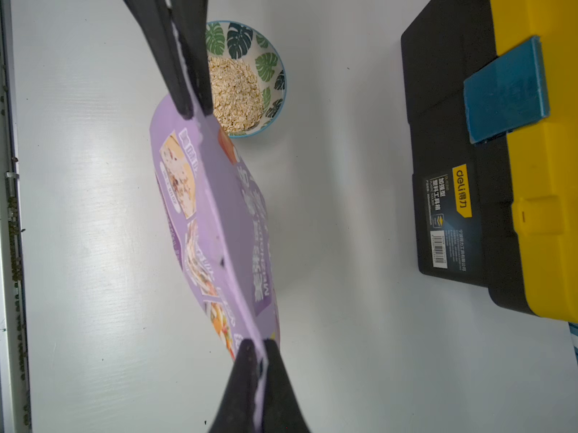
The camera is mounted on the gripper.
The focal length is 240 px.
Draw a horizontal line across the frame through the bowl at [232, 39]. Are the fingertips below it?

Yes.

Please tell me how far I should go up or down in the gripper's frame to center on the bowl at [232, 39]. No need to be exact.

About 129 millimetres up.

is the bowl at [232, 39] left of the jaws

Yes

